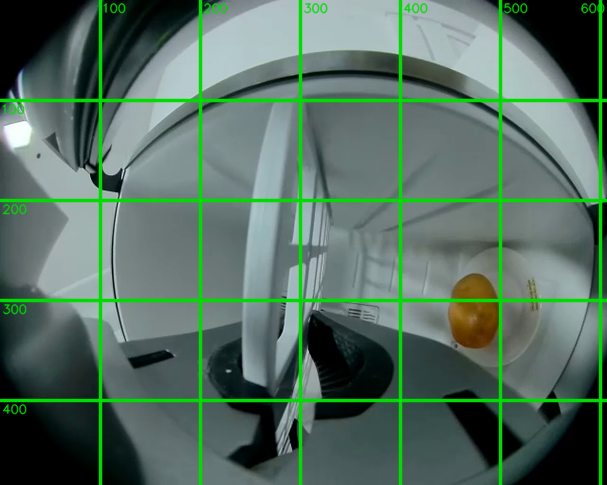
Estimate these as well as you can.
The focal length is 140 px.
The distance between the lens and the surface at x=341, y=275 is 226 mm.
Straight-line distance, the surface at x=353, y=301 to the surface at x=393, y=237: 123 mm.
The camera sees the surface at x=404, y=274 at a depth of 200 mm.
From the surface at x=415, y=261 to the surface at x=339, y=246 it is 130 mm.
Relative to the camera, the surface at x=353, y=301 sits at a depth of 220 mm.
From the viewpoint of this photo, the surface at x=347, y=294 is 223 mm away.
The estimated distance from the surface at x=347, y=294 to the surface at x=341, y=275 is 34 mm.
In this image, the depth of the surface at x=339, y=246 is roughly 228 mm.
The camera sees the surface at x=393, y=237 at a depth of 206 mm.
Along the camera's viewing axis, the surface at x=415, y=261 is 195 mm out.
